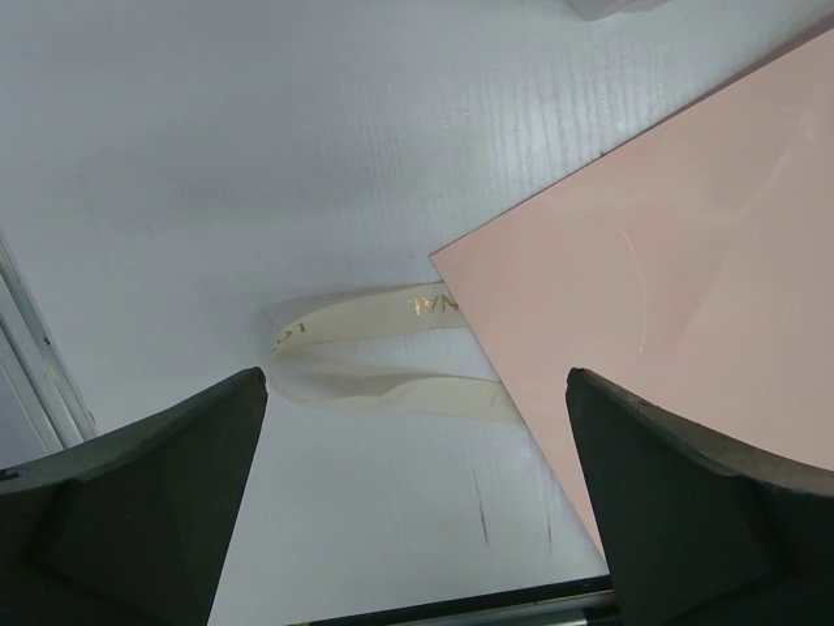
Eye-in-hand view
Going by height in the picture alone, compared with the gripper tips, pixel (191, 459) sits lower.
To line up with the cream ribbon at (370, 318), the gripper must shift left.
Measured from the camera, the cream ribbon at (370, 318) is 26.5 centimetres away.
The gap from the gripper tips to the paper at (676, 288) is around 18.1 centimetres.
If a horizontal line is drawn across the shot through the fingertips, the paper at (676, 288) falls above it.
